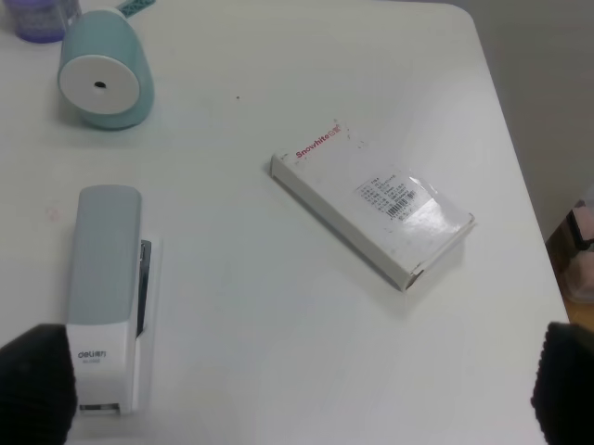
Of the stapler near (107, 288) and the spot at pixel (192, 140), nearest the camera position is the stapler near (107, 288).
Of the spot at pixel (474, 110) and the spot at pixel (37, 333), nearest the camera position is the spot at pixel (37, 333).
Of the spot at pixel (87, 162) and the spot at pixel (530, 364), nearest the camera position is the spot at pixel (530, 364).
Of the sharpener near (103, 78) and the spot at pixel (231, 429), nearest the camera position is the spot at pixel (231, 429).
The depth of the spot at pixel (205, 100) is fifty-three centimetres.
